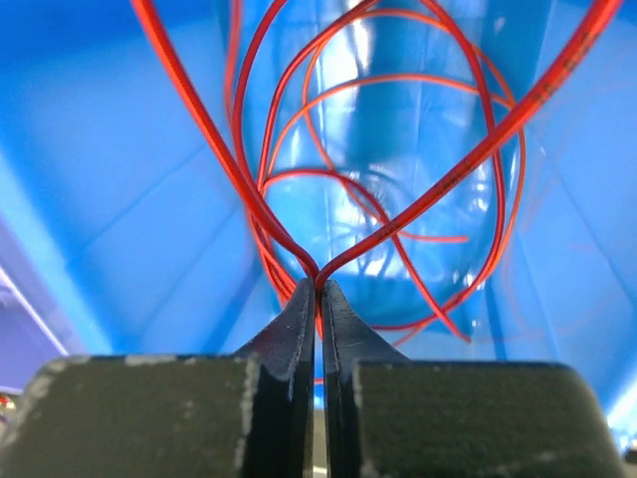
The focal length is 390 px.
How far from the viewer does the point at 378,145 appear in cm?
17.8

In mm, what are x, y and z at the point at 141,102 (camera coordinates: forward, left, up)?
(121, 57, 44)

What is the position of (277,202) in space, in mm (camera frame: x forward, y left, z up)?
(208, 24, 21)

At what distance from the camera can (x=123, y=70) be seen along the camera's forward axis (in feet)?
0.36

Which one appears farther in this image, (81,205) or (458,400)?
(81,205)

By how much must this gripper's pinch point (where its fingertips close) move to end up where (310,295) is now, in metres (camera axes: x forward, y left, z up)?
(-0.028, 0.003, 0.000)

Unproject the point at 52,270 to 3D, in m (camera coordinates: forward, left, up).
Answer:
(0.099, 0.069, -0.007)

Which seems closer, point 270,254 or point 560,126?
point 560,126

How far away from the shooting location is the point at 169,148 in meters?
0.14

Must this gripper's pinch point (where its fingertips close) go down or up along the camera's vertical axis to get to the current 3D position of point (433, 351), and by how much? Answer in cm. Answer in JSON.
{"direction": "down", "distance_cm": 5.2}

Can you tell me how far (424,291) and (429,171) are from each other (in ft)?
0.24

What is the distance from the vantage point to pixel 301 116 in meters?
0.18

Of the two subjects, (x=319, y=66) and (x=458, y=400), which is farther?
(x=319, y=66)

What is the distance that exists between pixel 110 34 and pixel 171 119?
35 millimetres

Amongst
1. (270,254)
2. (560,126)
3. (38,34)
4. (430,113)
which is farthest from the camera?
(270,254)

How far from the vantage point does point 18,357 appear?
0.914 feet

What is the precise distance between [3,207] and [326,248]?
6.06 inches

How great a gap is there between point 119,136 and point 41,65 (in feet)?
0.09

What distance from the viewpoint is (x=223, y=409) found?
3.2 cm

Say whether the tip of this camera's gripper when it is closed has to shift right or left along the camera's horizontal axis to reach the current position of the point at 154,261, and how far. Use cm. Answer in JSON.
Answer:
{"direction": "left", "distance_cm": 5.7}

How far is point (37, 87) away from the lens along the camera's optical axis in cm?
8.6

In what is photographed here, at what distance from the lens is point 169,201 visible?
141mm

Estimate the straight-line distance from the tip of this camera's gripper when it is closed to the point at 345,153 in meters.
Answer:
0.07

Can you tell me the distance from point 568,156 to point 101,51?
0.15 metres

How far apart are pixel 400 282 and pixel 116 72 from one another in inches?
6.80

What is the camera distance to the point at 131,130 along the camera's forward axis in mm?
117

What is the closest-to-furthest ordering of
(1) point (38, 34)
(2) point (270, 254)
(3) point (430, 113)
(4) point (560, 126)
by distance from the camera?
(1) point (38, 34), (4) point (560, 126), (3) point (430, 113), (2) point (270, 254)
